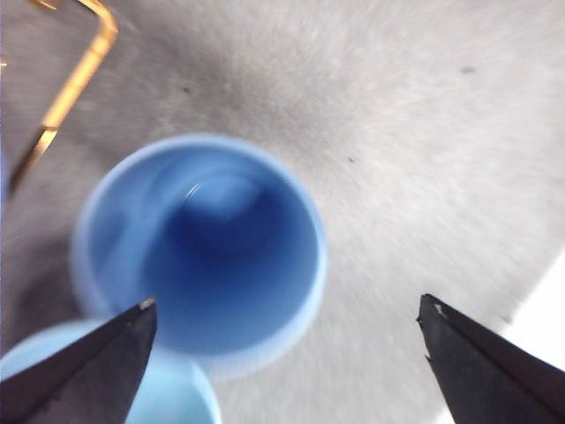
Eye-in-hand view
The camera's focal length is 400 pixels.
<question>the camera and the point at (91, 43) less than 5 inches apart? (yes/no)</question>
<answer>no</answer>
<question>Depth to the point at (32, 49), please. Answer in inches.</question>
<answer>8.7 inches</answer>
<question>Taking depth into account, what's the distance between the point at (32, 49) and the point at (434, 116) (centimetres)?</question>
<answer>23.2 centimetres</answer>
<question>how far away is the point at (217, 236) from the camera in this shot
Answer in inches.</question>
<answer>9.4 inches</answer>
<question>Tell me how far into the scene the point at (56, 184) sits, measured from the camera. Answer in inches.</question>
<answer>9.1 inches</answer>
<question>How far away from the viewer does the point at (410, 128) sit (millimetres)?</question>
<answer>240 millimetres</answer>
